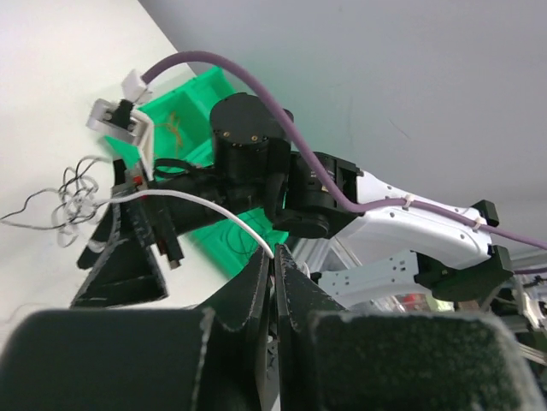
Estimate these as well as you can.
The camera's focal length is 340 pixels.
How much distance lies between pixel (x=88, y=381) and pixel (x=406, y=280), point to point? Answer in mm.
498mm
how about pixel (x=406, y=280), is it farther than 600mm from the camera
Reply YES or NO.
NO
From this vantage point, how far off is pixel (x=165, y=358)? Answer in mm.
30mm
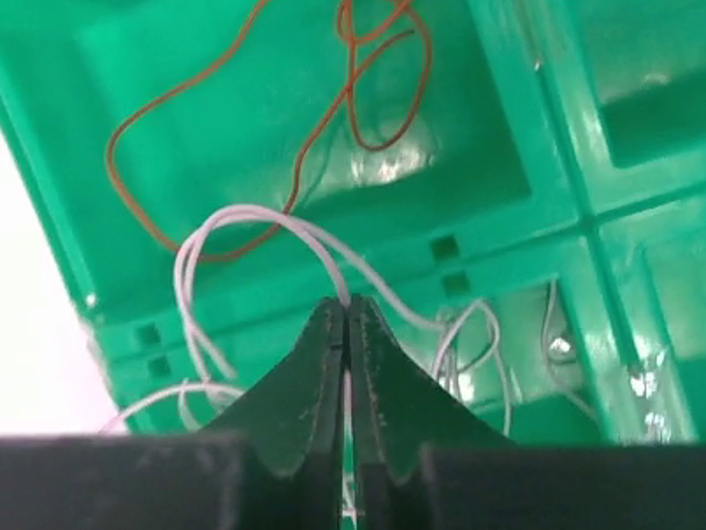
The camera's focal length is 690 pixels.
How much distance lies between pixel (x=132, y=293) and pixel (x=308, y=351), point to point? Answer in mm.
149mm
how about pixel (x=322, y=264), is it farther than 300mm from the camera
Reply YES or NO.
NO
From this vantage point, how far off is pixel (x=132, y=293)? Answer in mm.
243mm
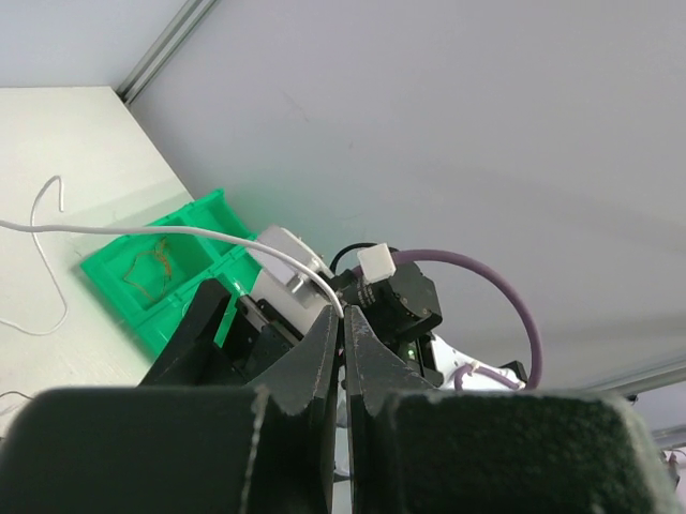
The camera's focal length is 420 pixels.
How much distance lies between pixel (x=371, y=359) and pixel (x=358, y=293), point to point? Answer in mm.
215mm
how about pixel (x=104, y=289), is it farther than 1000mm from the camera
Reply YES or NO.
NO
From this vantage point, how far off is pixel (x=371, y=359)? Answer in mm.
92mm
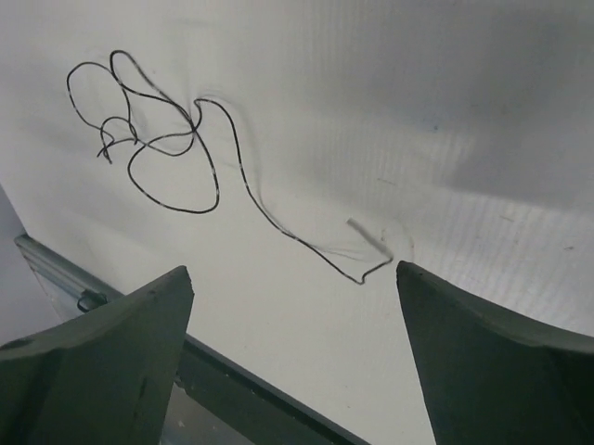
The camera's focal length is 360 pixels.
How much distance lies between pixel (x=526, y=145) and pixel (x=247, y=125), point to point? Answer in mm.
145mm
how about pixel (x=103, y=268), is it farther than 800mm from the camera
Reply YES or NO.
NO
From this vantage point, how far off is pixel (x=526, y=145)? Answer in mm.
143mm
